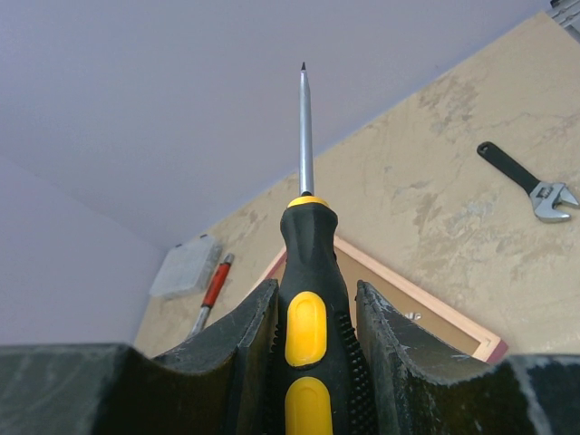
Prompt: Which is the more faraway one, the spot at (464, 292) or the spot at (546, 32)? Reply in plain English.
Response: Between the spot at (464, 292) and the spot at (546, 32), the object deeper in the scene is the spot at (546, 32).

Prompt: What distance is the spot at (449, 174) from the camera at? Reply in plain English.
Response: The spot at (449, 174) appears at a camera distance of 22.6 in.

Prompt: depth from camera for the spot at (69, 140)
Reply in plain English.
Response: The range from the camera to the spot at (69, 140) is 37.3 in.

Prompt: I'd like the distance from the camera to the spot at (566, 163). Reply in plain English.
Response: The camera is separated from the spot at (566, 163) by 17.6 in.

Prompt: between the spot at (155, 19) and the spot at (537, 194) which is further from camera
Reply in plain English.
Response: Depth comparison of the spot at (155, 19) and the spot at (537, 194): the farther is the spot at (155, 19).

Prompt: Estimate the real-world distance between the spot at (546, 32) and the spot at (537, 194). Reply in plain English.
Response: The Euclidean distance from the spot at (546, 32) to the spot at (537, 194) measures 13.2 in.

